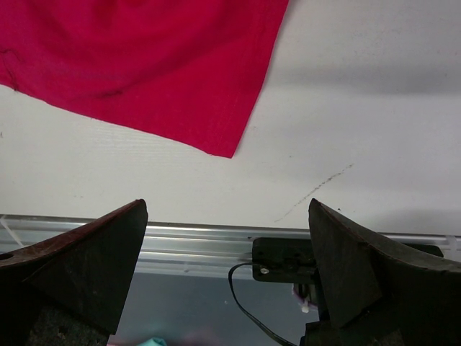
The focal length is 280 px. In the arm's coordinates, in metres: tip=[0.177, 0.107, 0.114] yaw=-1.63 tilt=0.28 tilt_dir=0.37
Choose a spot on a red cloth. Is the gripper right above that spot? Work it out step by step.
Red cloth: pixel (170, 68)
Where the gripper would land: (245, 120)
Offset right in the image ≈ -0.059 m
Offset up in the image ≈ 0.041 m
Image right, in the arm's axes = (cos(yaw), sin(yaw)) = (cos(-1.63), sin(-1.63)) = (-0.059, -0.998)
Image up, in the arm's axes = (-sin(yaw), cos(yaw)) = (0.998, -0.059)
Move = offset right · image right + offset up · image up = -0.059 · (-0.059, -0.998) + 0.041 · (0.998, -0.059) = (0.044, 0.056) m
New position = tip + move = (0.177, 0.107) + (0.044, 0.056) = (0.221, 0.163) m
Distance to move = √(0.044² + 0.056²) = 0.071 m
Lined up (within 0.02 m)? 0.071 ≥ 0.02, so no
